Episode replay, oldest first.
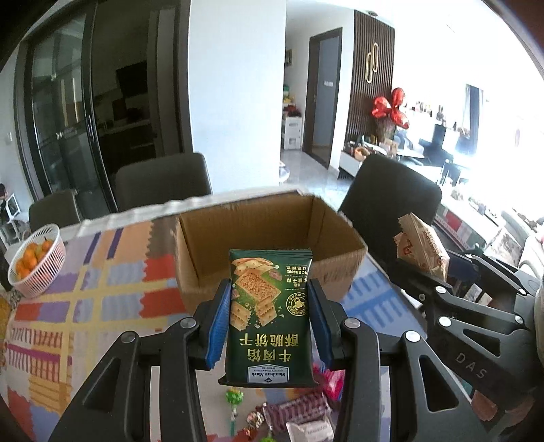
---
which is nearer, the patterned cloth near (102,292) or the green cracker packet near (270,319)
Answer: Measured from the camera, the closer of the patterned cloth near (102,292) and the green cracker packet near (270,319) is the green cracker packet.
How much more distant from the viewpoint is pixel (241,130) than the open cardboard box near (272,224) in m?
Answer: How much farther pixel (241,130) is than the open cardboard box near (272,224) from the camera: 0.880 m.
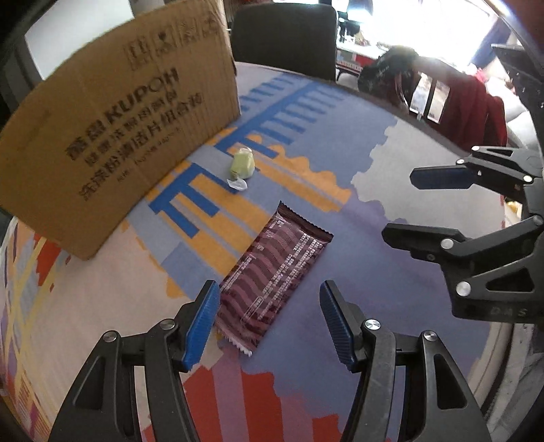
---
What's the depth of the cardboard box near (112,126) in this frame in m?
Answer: From the viewpoint of this photo, the cardboard box near (112,126) is 0.104 m away.
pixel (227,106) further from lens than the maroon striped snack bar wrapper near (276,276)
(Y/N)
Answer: Y
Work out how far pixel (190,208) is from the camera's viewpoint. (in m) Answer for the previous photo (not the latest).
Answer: Pixel (190,208) is at a depth of 0.586 m.
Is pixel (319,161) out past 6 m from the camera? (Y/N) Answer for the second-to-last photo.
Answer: N
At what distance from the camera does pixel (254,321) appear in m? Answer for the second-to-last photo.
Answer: Pixel (254,321) has a depth from the camera of 0.100 m.
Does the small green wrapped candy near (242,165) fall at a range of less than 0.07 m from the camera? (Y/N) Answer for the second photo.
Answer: N
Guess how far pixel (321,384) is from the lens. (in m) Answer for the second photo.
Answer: From the lens, pixel (321,384) is about 0.103 m away.
